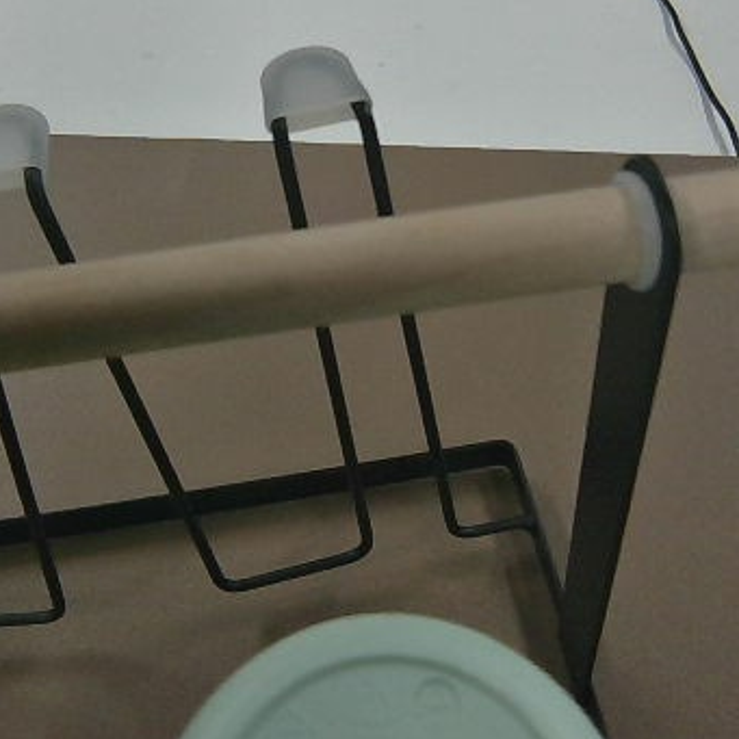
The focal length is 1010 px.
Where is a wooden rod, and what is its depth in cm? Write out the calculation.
Pixel: (187, 289)
Edges: (137, 254), (151, 350)
Apparent size = √((151 - 137)² + (350 - 254)²) = 97 px
Actual size ≈ 1.4 cm
Distance = focal length × actual size / apparent size = 1010 × 1.4 / 97 = 14.6 cm
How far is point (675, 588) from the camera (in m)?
0.284
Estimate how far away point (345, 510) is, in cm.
30.6
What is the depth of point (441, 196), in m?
0.395
